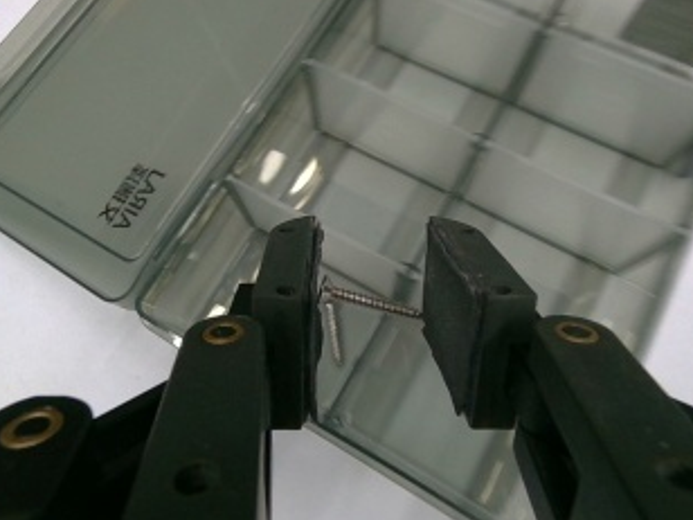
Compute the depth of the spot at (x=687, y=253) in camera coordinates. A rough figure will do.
7 inches
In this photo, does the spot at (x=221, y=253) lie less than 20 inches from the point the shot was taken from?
yes
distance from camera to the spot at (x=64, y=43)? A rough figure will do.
8 inches
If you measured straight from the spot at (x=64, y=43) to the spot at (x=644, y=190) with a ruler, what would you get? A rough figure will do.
10 inches
